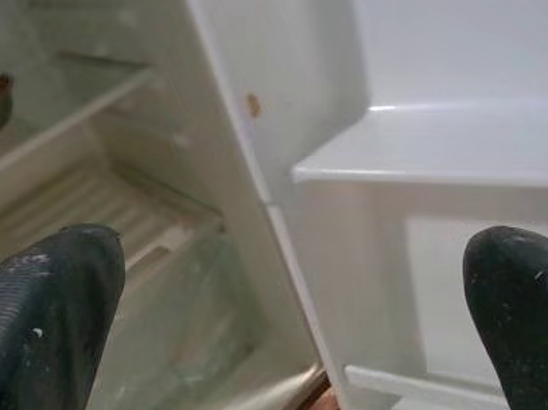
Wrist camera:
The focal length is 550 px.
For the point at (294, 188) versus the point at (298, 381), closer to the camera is the point at (294, 188).
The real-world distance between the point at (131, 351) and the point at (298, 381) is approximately 21 cm.
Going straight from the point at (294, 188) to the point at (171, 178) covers 29 cm.
